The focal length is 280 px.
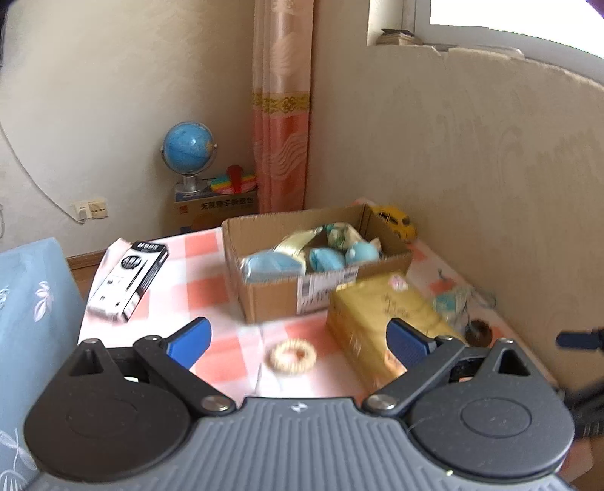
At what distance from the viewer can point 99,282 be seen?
1.180ft

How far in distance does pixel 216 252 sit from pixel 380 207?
1.026ft

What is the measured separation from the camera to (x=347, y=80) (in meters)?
0.612

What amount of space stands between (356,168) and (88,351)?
68.0 centimetres

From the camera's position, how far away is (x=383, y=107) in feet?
1.705

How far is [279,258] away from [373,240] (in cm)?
15.9

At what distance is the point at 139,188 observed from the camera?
1103 mm

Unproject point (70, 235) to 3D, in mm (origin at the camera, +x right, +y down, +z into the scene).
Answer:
(-1135, -89, 1055)

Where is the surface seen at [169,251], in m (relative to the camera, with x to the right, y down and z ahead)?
(-0.215, -0.004, 0.435)

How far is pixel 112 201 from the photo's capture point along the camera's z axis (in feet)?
3.534

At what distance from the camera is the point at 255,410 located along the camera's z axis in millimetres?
58

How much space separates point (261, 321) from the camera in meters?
0.321

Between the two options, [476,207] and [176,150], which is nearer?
[476,207]

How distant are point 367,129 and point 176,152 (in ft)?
2.285

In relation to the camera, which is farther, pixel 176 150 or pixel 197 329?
pixel 176 150

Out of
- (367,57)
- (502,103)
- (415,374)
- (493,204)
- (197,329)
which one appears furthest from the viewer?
(367,57)

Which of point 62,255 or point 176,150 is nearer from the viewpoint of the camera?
point 62,255

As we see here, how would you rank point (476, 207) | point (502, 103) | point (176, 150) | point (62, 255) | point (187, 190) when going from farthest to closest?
point (187, 190) → point (176, 150) → point (62, 255) → point (476, 207) → point (502, 103)

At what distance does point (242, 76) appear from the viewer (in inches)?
40.00

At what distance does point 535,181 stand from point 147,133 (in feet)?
4.173

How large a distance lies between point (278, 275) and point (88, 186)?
1191mm

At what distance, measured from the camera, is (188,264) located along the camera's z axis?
1.349 ft

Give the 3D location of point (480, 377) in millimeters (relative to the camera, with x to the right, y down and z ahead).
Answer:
(52, 35, 62)
